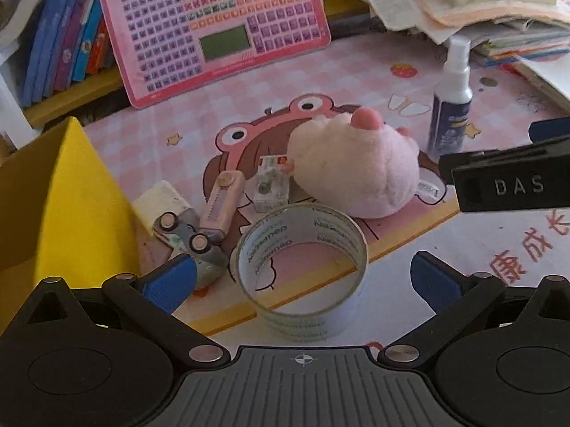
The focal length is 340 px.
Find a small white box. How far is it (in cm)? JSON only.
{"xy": [270, 186], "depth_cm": 28.2}
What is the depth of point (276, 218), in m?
0.227
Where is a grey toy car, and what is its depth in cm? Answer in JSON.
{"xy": [190, 239], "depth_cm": 21.7}
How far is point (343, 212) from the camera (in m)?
0.240
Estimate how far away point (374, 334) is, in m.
0.198
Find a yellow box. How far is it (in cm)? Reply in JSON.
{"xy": [49, 205], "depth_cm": 14.8}
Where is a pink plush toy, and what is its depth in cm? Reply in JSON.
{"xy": [354, 170], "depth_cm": 21.5}
